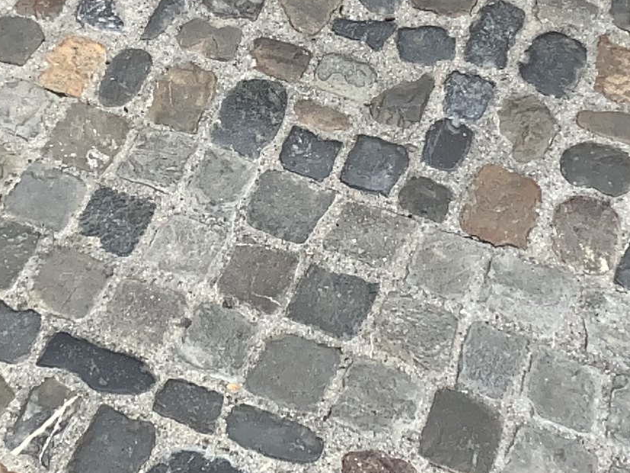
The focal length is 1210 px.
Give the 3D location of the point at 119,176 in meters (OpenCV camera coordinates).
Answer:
(-0.27, -0.08, 1.66)

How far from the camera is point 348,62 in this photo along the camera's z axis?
1758mm

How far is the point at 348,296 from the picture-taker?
1.58 m

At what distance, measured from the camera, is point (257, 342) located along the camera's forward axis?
1.54m

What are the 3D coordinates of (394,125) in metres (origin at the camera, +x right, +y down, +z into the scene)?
(0.11, -0.16, 1.70)

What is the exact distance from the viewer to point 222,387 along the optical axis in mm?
1504

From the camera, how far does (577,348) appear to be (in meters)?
1.55

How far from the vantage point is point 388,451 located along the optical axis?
147 centimetres

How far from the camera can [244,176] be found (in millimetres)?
1663

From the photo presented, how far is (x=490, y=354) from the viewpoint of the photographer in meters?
1.54

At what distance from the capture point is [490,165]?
66.1 inches

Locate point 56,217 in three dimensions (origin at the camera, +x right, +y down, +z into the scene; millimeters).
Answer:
(-348, -27, 1626)
